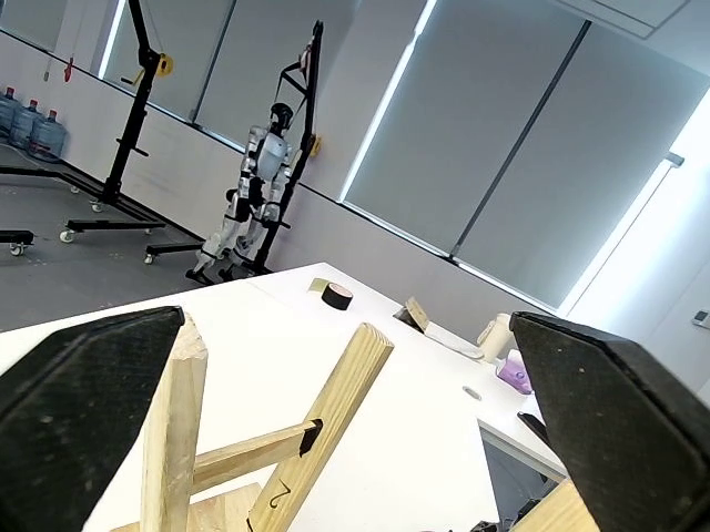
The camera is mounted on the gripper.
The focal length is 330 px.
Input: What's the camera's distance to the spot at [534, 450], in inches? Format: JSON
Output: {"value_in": 30.6}
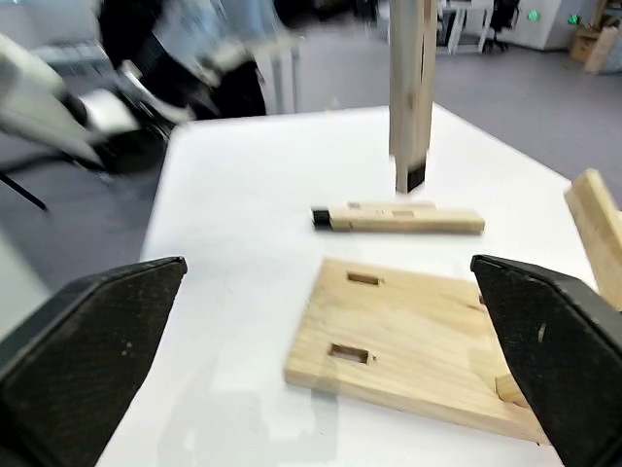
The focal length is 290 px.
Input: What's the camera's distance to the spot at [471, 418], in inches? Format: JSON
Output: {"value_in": 8.7}
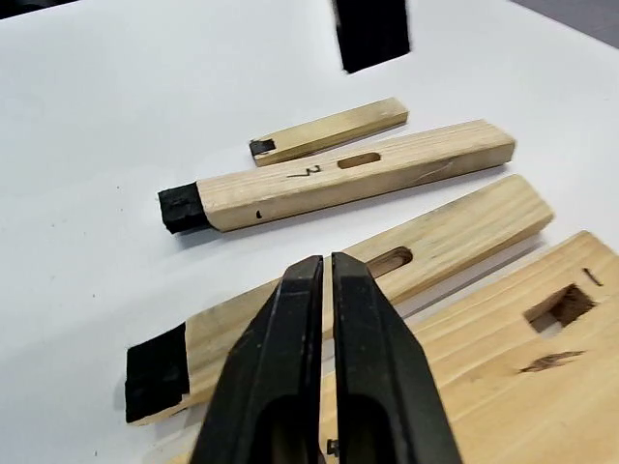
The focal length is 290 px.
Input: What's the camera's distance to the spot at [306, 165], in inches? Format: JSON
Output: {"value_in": 7.9}
